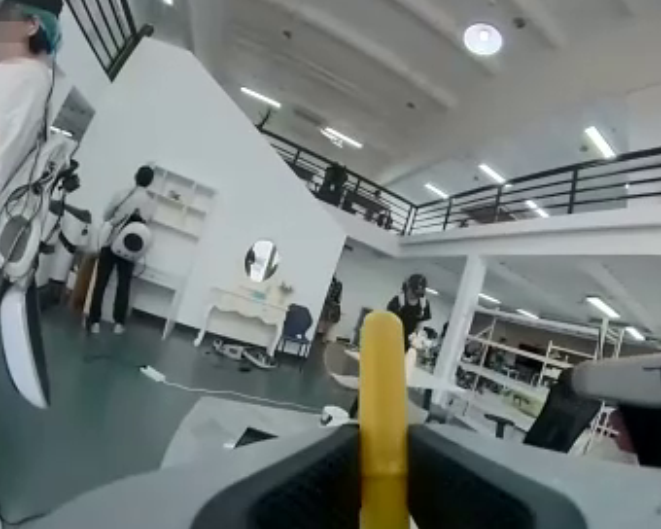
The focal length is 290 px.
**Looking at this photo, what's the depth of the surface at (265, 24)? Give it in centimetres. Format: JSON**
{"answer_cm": 530.4}

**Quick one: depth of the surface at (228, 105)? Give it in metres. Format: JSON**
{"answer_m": 3.779}

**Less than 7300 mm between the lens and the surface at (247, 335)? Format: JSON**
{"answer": true}

